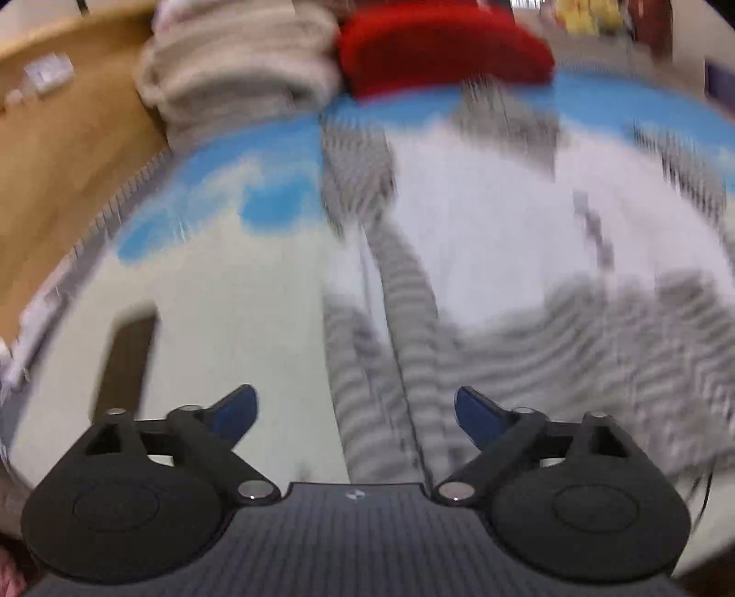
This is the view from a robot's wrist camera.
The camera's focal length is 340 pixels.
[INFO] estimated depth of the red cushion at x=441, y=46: 0.596 metres
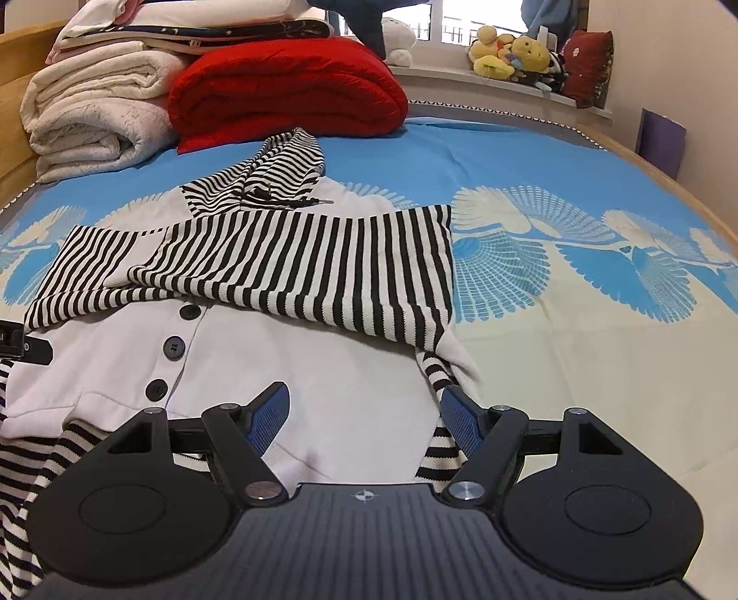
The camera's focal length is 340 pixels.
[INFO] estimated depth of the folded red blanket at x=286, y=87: 0.629 metres
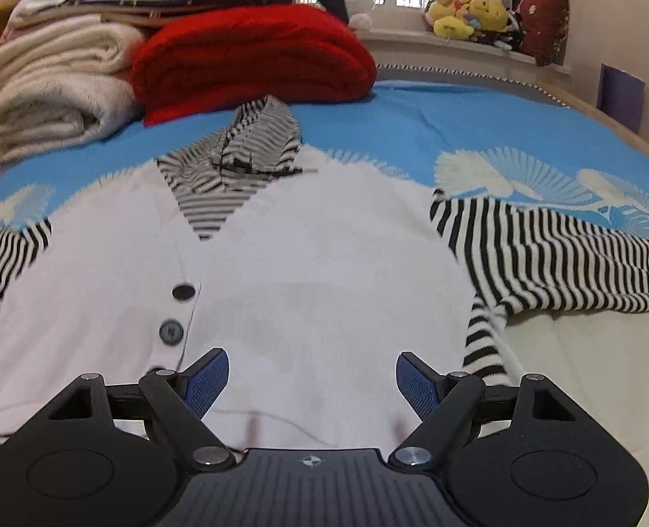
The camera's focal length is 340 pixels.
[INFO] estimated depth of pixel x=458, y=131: 0.603 metres
